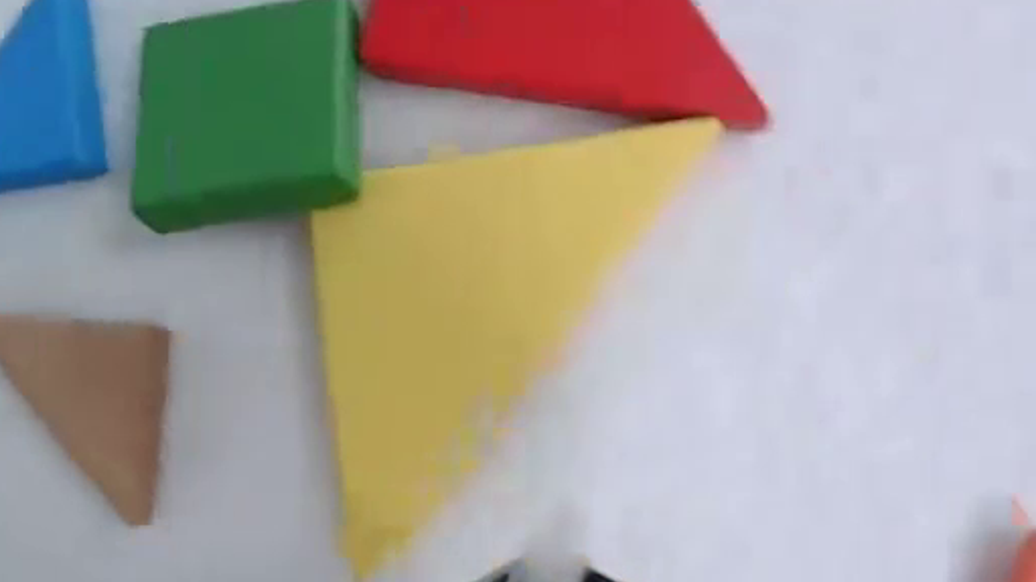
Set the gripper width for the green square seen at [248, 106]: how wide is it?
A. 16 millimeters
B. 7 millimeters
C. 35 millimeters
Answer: C
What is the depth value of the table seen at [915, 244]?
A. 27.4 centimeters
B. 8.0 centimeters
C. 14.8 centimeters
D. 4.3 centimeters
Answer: C
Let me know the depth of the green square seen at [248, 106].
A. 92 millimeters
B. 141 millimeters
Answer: B
